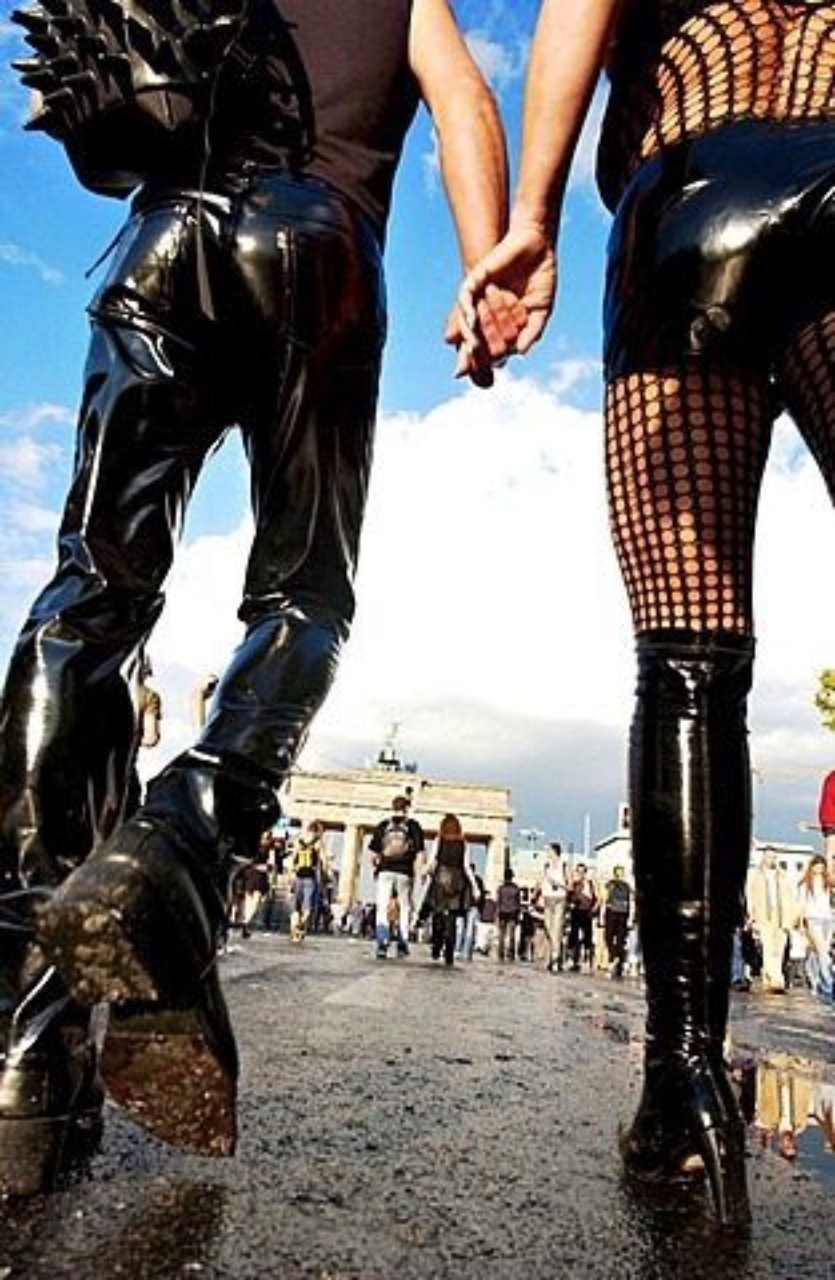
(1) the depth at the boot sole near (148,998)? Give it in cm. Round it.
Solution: It's 120cm away.
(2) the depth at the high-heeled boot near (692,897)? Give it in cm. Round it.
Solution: It's 148cm away.
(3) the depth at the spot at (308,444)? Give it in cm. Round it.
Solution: It's 158cm away.
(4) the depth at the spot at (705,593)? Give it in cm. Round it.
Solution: It's 159cm away.
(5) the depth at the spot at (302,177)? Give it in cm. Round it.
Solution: It's 158cm away.
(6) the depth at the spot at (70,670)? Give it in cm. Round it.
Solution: It's 141cm away.
